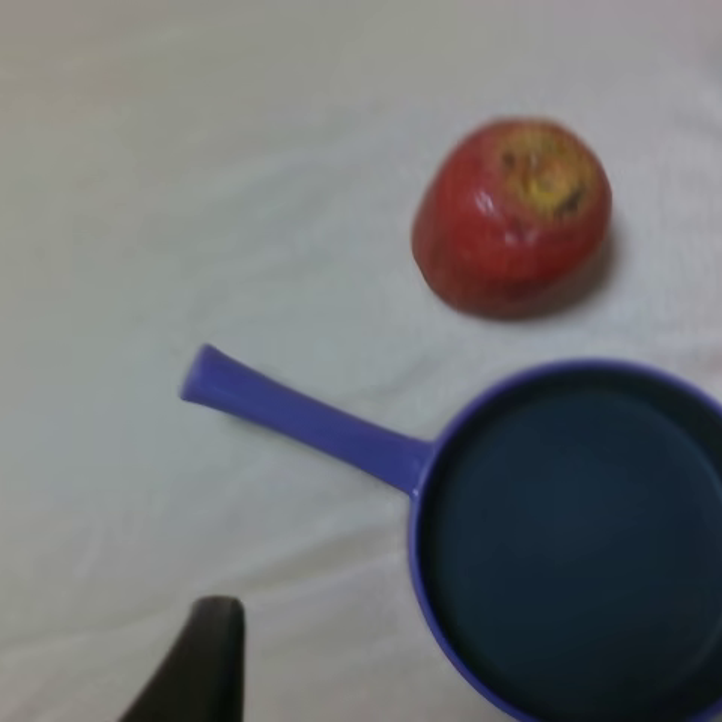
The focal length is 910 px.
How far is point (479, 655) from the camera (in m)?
0.365
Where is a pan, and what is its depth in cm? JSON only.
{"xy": [581, 558], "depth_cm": 37.3}
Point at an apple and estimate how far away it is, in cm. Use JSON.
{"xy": [513, 218], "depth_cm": 33.6}
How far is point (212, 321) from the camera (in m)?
0.399
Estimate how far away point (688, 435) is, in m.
0.377
